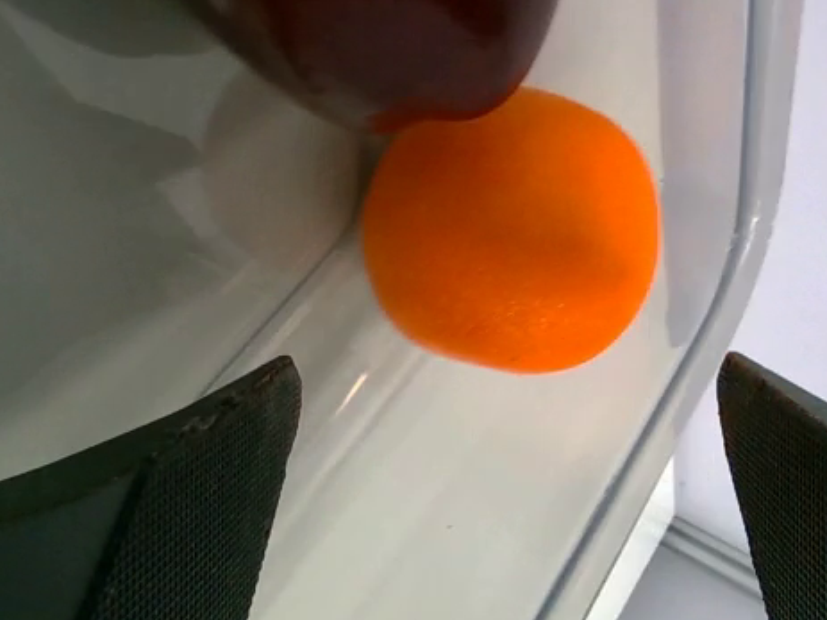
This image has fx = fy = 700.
Looking through the camera, the orange is about 15.1 centimetres away.
